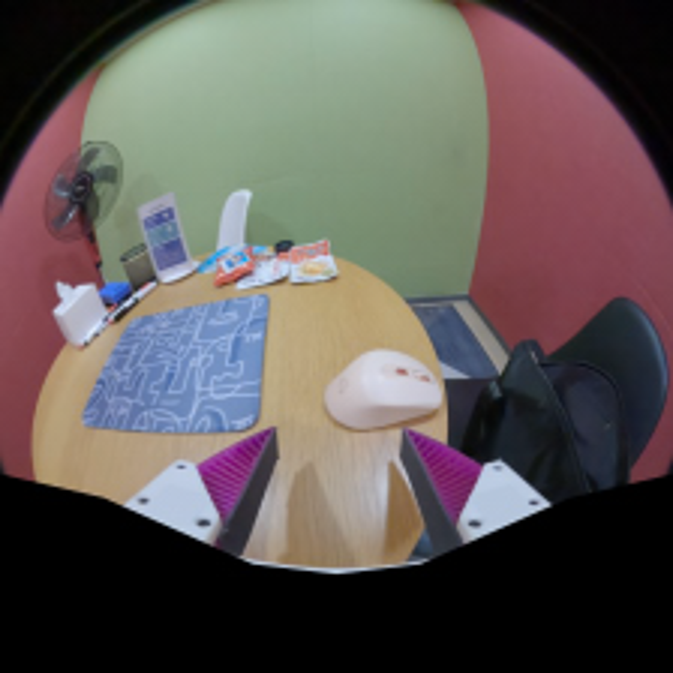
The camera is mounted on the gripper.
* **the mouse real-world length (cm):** 11
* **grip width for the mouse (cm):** 7
